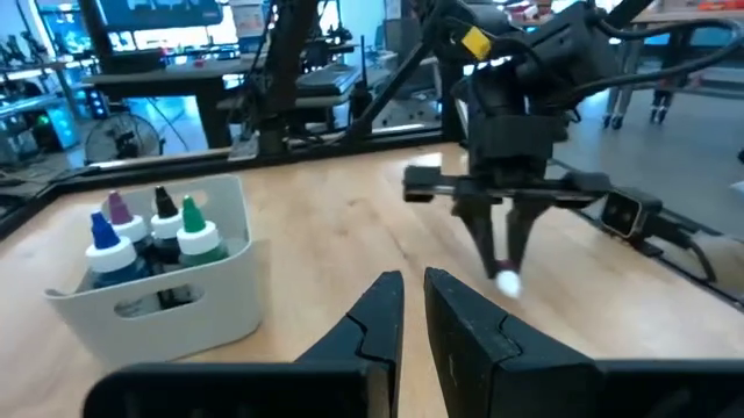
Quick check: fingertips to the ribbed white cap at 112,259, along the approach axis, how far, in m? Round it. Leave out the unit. 0.13
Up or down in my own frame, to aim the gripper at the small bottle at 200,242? down
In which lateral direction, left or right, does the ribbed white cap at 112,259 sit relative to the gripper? left
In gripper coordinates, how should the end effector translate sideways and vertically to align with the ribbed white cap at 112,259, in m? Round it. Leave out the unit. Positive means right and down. [-0.19, 0.06]
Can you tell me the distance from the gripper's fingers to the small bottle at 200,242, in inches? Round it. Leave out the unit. 8
